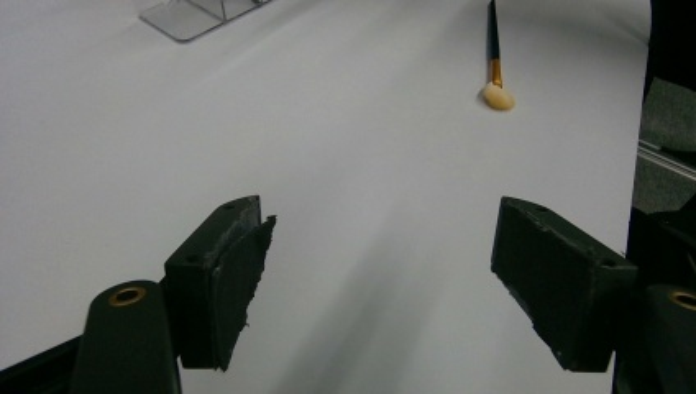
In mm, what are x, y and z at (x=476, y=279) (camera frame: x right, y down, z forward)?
(68, 44, 188)

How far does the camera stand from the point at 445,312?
176mm

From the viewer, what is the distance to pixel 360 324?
169 mm

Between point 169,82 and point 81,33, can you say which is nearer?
point 169,82

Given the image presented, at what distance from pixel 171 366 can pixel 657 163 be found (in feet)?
4.725

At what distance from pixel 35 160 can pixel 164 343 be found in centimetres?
21.5

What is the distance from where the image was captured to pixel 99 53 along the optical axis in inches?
10.15

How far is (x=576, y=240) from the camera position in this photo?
0.249ft

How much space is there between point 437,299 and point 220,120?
0.172m

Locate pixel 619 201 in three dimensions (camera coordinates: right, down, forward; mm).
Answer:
(175, 3, 228)

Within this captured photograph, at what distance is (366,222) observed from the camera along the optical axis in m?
0.201

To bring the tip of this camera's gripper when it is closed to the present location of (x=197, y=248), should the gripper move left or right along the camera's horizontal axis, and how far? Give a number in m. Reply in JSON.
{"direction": "left", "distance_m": 0.040}

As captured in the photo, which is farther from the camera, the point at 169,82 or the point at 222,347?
the point at 169,82

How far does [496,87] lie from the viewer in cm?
26.4

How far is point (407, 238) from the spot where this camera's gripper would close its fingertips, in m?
0.088

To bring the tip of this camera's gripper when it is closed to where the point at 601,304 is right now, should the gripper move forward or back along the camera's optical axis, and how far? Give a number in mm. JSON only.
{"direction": "back", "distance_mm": 44}

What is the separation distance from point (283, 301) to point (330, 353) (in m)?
0.033

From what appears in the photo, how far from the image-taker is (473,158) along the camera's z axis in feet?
0.776

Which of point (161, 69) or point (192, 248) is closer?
point (192, 248)

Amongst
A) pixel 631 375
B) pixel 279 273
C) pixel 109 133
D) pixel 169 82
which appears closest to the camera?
pixel 631 375

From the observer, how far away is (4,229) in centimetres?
17.7

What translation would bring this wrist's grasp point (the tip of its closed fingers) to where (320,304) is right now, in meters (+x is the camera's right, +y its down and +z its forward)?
(-0.023, 0.045, 0.059)

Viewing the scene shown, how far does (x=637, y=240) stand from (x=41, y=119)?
1.559ft

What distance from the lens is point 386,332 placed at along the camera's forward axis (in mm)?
168

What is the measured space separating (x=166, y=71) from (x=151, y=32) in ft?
0.171

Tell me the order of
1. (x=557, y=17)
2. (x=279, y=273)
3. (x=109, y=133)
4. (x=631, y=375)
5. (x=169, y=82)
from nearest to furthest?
(x=631, y=375) → (x=279, y=273) → (x=109, y=133) → (x=169, y=82) → (x=557, y=17)

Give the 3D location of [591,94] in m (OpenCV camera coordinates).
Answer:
(0.200, -0.084, 0.290)
